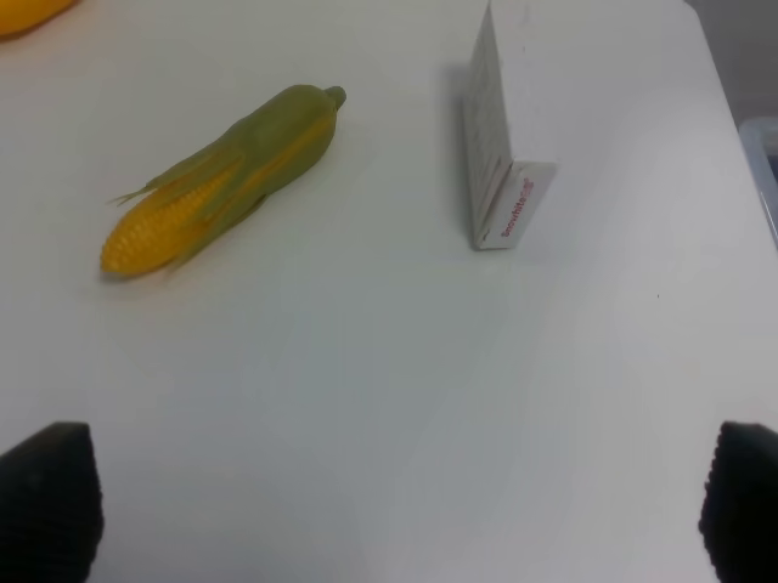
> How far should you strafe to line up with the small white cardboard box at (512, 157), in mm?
74 right
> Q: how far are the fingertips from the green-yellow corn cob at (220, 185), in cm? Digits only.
35.9
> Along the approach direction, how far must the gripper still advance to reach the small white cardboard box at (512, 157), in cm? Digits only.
30.9
